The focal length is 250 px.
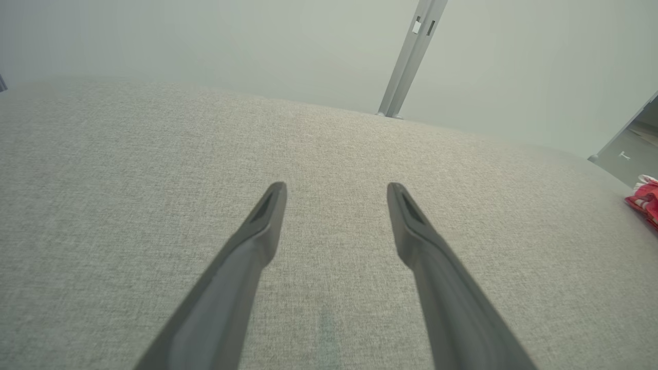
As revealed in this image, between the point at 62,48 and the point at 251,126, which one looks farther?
the point at 62,48

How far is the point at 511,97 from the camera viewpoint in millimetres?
779

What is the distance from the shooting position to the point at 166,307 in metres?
0.133

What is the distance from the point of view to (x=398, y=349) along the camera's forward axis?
145mm

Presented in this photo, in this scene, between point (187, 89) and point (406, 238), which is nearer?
point (406, 238)

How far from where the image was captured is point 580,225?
283 mm

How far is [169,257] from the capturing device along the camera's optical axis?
15.3 cm

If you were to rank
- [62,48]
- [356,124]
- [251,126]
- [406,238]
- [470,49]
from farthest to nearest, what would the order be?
[470,49], [62,48], [356,124], [251,126], [406,238]

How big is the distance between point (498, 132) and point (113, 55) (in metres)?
1.140

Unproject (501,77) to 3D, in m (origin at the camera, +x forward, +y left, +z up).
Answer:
(0.731, -0.514, 0.297)

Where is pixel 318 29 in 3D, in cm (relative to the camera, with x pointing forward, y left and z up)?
(57.9, 2.6, 34.6)

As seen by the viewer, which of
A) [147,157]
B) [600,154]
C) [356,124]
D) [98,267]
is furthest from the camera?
[600,154]

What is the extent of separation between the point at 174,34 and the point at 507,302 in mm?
728

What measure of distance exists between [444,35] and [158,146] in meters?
0.700

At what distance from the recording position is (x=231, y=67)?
605mm

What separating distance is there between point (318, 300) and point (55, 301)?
5.62 inches

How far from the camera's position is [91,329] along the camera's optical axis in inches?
4.64

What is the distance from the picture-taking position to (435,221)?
228 mm

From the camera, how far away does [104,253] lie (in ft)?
0.478

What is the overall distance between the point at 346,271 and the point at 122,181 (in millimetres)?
183

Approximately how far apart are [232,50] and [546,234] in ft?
2.187

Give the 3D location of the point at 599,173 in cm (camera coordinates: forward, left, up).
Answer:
(46.5, -53.0, 0.6)

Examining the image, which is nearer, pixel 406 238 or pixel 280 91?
pixel 406 238
